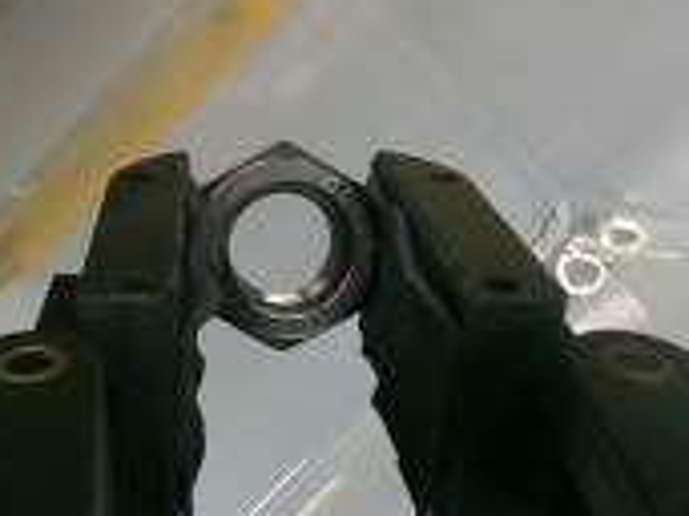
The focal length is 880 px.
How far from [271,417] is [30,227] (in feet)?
0.41

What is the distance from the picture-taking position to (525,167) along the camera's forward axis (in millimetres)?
364

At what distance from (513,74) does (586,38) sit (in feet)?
0.10

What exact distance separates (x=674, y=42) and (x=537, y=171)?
73 mm

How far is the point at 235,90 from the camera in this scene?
0.34 meters

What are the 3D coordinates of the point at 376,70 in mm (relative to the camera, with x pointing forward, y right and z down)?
(351, 11, -74)

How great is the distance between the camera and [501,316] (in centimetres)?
8.3

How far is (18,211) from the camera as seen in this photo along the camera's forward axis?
317mm

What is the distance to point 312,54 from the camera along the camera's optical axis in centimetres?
34.6

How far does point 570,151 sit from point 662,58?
2.00 inches

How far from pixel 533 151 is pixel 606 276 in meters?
0.06

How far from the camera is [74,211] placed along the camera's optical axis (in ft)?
1.06

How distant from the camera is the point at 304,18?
0.34 m

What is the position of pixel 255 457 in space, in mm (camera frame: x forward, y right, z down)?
(363, -38, 83)

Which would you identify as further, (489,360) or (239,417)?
(239,417)

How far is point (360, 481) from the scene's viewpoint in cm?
37.1

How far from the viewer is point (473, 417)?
8.6 centimetres

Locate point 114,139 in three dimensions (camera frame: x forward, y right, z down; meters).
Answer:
(0.320, -0.087, -0.045)

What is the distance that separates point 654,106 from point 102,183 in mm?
221
